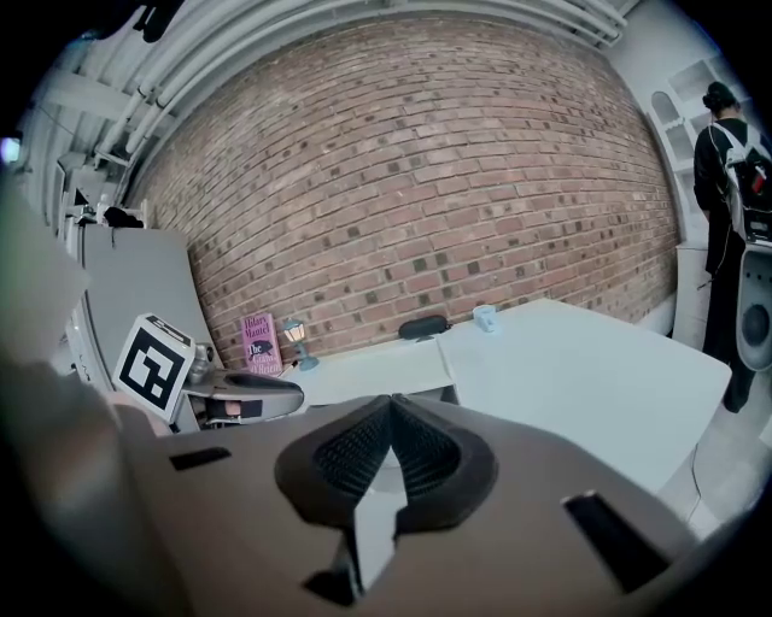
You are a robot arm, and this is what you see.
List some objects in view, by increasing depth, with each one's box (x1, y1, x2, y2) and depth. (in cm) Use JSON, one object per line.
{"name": "light blue mug", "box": [473, 305, 499, 334], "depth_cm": 49.5}
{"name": "blue lantern lamp", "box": [282, 319, 320, 371], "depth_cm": 56.6}
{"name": "black case", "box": [398, 315, 451, 340], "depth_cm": 56.8}
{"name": "pink book", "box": [241, 313, 282, 376], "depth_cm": 63.5}

